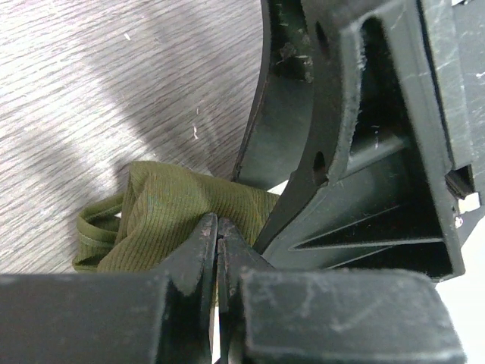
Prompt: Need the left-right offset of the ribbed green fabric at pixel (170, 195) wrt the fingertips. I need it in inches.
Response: left: 0.7

